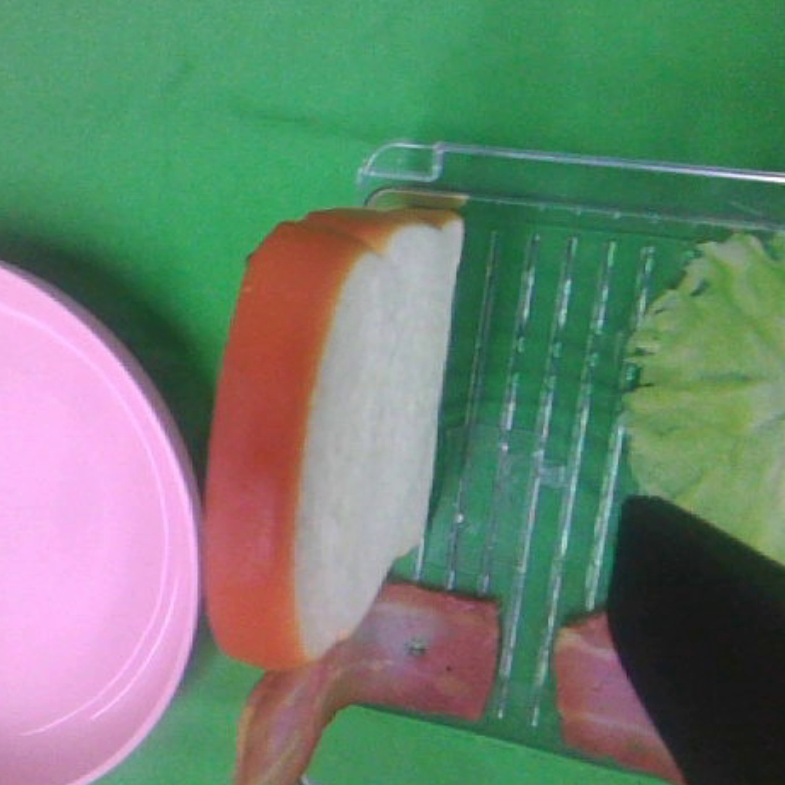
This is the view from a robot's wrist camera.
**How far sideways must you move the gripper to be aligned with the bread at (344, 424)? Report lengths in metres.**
right by 0.016 m

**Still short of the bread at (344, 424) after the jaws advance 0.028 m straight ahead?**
yes

